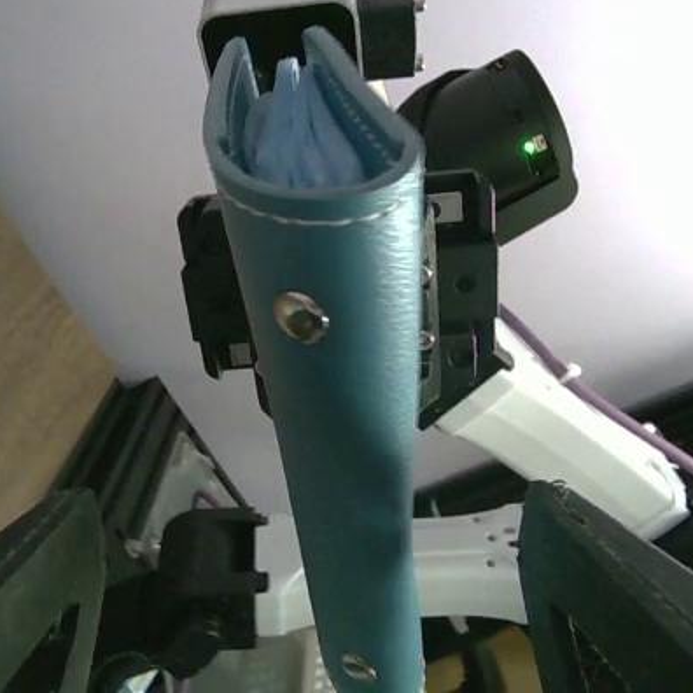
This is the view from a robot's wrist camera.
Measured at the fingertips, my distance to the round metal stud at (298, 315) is 0.037 m.
